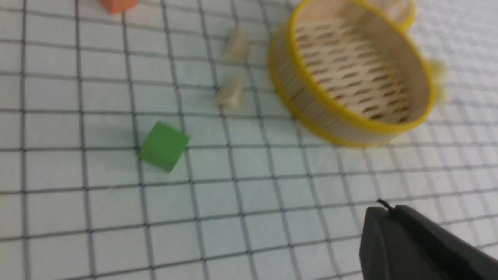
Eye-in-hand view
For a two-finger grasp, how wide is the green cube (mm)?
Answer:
35 mm.
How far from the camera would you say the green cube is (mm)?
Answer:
325 mm.
